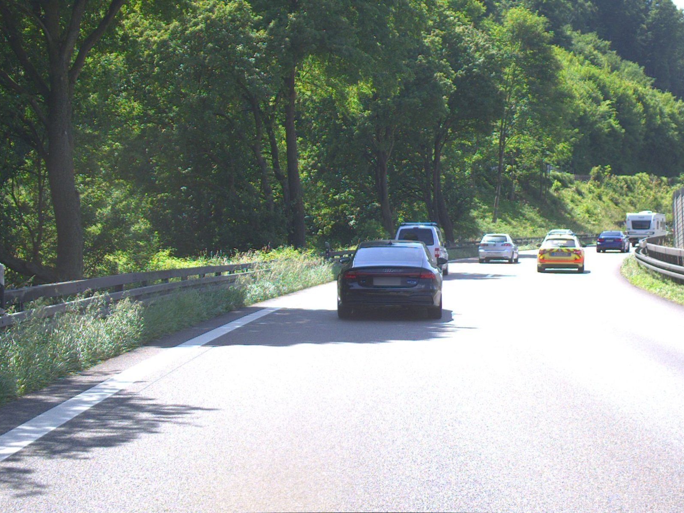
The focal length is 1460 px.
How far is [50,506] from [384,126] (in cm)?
6781

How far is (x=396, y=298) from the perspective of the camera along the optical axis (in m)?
24.8

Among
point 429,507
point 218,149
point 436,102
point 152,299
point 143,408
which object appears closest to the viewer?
point 429,507

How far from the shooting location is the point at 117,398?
13.7 meters

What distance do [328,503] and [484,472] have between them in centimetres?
157

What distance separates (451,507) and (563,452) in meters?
2.39

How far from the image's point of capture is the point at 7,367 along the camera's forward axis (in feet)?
42.6

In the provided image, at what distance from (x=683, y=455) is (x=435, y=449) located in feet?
5.80

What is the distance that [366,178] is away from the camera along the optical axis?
79.3 meters

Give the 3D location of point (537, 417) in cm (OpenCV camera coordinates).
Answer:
(166, 136, 1242)

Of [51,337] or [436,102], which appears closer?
[51,337]

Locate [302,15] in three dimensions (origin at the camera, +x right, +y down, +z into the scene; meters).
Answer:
(-1.49, -9.03, 55.28)

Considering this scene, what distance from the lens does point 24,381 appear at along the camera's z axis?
13.3 metres

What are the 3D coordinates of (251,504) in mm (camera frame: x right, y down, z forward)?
(-516, 1398, 8322)

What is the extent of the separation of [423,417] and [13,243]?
18037 mm

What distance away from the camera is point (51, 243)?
1341 inches

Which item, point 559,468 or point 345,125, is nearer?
point 559,468

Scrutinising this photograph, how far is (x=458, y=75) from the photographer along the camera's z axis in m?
76.7

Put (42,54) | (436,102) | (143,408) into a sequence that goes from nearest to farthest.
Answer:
(143,408), (42,54), (436,102)

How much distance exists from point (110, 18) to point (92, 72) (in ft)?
10.6

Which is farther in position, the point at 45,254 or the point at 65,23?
the point at 45,254

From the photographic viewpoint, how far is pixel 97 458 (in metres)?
9.98

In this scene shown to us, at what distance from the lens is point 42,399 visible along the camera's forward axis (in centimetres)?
1345
